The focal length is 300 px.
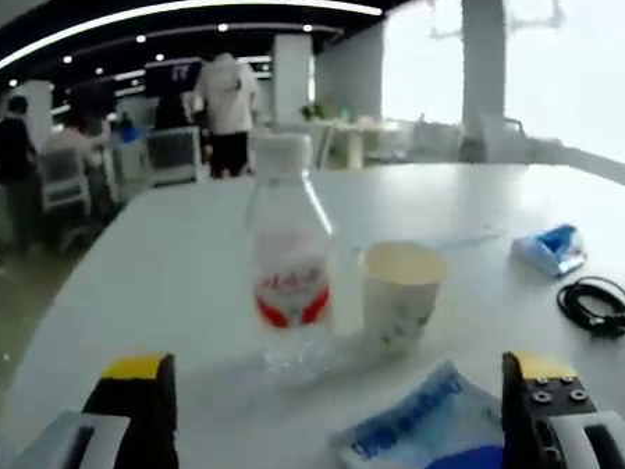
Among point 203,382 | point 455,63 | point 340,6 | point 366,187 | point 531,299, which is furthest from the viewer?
point 340,6

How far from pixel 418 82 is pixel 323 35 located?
113.20 inches

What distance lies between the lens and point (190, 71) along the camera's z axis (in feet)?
7.913

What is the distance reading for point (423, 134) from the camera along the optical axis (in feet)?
7.828

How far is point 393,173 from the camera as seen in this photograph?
35.15 inches

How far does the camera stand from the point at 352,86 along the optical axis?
478.7cm

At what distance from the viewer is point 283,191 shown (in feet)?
0.525

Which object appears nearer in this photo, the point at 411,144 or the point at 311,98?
the point at 411,144

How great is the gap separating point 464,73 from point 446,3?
1049mm

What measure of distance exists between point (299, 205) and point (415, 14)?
168.90 inches

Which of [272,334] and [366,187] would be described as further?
[366,187]

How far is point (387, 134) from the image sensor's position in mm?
3000

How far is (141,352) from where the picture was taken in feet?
0.734

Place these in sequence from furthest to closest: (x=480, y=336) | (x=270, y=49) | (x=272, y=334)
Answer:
(x=270, y=49), (x=480, y=336), (x=272, y=334)

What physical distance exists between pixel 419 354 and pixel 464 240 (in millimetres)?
272

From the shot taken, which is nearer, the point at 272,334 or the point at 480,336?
the point at 272,334

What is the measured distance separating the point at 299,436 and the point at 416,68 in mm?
4097

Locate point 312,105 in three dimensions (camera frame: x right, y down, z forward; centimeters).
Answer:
(-1.9, -155.0, 331.2)

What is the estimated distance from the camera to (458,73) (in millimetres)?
2665

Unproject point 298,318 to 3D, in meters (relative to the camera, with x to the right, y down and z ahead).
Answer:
(-0.009, 0.050, 0.172)

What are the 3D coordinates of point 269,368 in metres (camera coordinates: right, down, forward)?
(-0.036, 0.106, 0.218)

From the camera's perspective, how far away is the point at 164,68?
2277 millimetres
